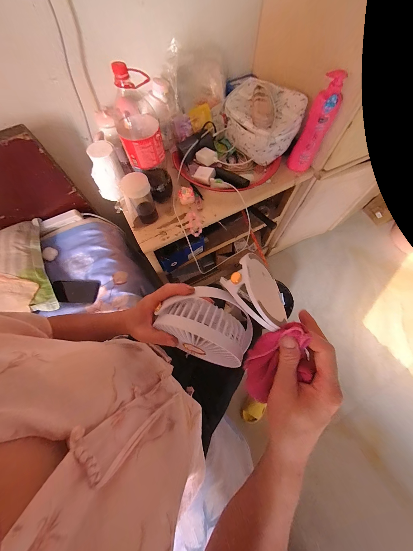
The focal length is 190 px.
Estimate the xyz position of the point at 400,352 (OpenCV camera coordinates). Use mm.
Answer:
(1105, 439, 1069)

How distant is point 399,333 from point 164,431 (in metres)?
1.451

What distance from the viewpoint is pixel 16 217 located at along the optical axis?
25.04 inches

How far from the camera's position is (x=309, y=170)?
2.220 ft

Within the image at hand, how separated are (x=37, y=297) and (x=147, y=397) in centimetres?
55.6

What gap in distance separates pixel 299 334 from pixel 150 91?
78.8 centimetres

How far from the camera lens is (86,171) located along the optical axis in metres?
0.767

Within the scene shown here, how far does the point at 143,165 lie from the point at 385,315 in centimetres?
151.6

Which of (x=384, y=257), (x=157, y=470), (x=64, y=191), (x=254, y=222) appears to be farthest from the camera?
(x=384, y=257)

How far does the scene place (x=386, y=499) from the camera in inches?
40.48

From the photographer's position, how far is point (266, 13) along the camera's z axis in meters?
0.598

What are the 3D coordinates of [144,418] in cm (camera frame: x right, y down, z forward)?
(-8.0, 18.5, 24.2)

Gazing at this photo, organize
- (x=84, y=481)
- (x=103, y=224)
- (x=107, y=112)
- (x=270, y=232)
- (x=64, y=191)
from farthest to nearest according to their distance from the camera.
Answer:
(x=270, y=232)
(x=103, y=224)
(x=64, y=191)
(x=107, y=112)
(x=84, y=481)

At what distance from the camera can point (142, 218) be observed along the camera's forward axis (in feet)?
2.052

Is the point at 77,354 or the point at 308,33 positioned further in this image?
the point at 308,33

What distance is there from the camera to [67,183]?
0.648m

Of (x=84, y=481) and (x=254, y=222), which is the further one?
(x=254, y=222)

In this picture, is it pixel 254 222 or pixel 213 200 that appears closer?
pixel 213 200

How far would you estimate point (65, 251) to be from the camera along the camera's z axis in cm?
69.5

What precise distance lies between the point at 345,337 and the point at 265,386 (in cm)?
117.2

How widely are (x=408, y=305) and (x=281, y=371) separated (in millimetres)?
1401

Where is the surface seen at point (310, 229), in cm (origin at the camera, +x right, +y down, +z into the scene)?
(61.5, -26.8, 110.4)

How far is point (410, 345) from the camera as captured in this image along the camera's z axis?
3.470ft
